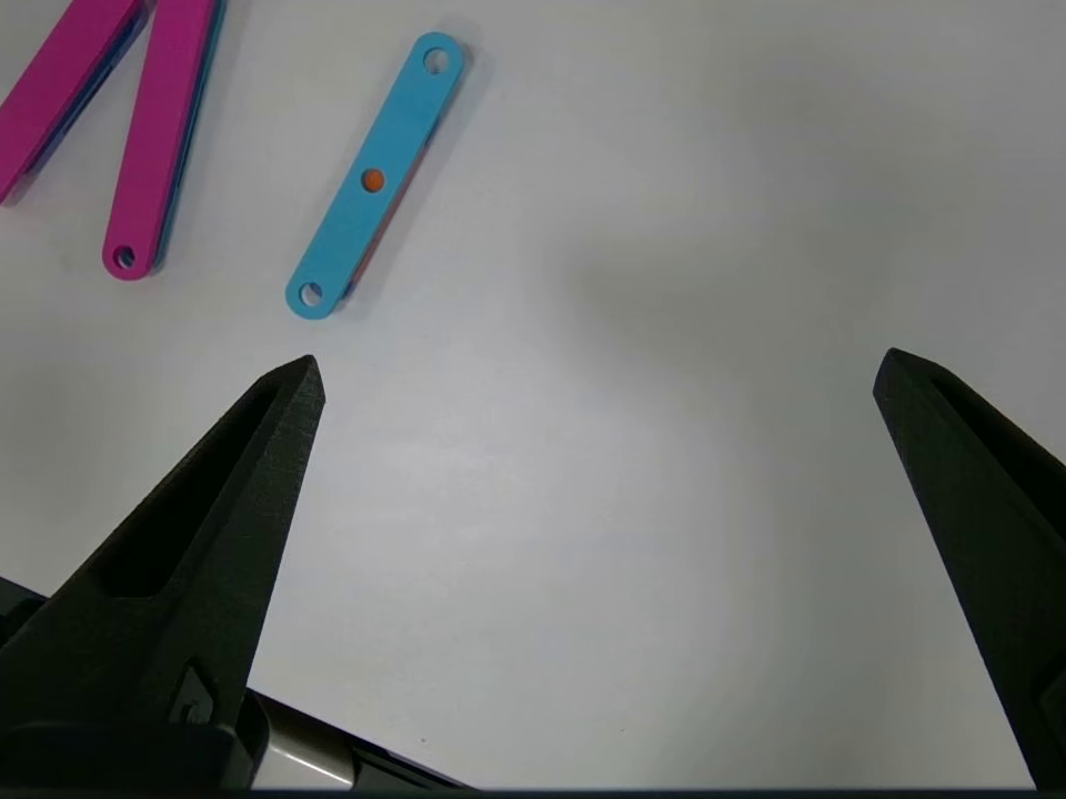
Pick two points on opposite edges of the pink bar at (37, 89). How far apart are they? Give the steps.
Actual size ≈ 2.3 cm
Opposite edges: (20, 77), (68, 111)
Apparent size = √((68 - 20)² + (111 - 77)²) = 59 px
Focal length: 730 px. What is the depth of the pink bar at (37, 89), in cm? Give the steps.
Depth = focal length · actual size / apparent size = 730 · 2.3 / 59 = 28.5 cm
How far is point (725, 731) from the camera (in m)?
0.305
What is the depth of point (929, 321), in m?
0.280
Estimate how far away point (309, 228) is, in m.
0.293
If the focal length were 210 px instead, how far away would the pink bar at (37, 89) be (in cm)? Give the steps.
Depth = focal length · actual size / apparent size = 210 · 2.3 / 59 = 8.2 cm
